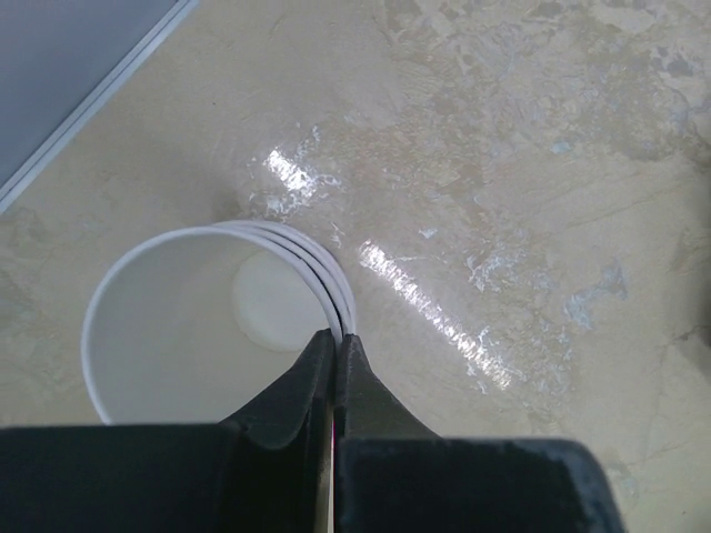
(1) What's the range from the camera to the spot at pixel (497,109) in m? Number only.
Solution: 0.311
(2) camera to the spot at pixel (642,195) distance pls
Report lengths in m. Number only.
Solution: 0.332
(3) Depth estimate for the spot at pixel (463,362), please. Report lengths in m. Number only.
Solution: 0.325
(4) camera to the spot at pixel (30,107) distance pls
Report lengths in m. Number only.
Solution: 0.264
